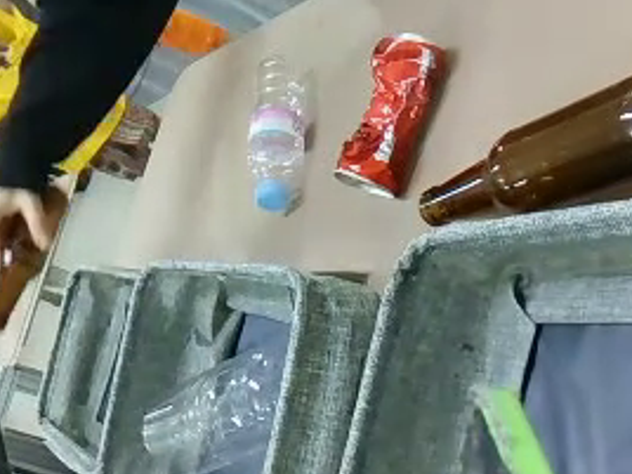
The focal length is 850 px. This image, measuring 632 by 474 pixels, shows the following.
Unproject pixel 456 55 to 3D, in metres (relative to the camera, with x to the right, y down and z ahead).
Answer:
(0.113, -0.142, 0.658)

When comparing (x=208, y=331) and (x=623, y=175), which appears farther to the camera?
(x=208, y=331)

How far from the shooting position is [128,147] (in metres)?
2.63

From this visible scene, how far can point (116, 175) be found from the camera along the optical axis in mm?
2718

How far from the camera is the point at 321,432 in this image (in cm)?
53.9

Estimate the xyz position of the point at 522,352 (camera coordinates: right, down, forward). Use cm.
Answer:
(11.9, 6.6, 48.0)

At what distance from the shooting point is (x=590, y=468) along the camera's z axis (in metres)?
0.41

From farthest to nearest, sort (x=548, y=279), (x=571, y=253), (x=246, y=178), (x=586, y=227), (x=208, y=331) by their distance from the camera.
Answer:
(x=246, y=178), (x=208, y=331), (x=548, y=279), (x=571, y=253), (x=586, y=227)

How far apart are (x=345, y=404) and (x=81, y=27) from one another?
1.782 feet

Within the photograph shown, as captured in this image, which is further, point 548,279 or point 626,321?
point 548,279

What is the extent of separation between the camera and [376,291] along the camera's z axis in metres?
0.65

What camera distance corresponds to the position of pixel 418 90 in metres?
0.65

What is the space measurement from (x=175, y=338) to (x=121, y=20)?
1.165 feet

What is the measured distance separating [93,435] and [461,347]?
1.967 feet

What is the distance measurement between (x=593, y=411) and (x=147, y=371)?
0.46m

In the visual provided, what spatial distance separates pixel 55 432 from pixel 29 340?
1.55 metres

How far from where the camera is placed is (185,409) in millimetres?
681

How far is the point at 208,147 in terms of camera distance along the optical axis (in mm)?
1068

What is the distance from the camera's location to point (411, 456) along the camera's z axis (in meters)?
0.48

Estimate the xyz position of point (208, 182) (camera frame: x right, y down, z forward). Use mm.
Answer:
(-129, -66, 1025)

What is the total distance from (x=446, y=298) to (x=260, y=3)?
2.07 m

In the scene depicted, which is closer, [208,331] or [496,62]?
[496,62]

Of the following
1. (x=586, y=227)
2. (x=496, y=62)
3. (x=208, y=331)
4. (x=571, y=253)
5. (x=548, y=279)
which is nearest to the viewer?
(x=586, y=227)
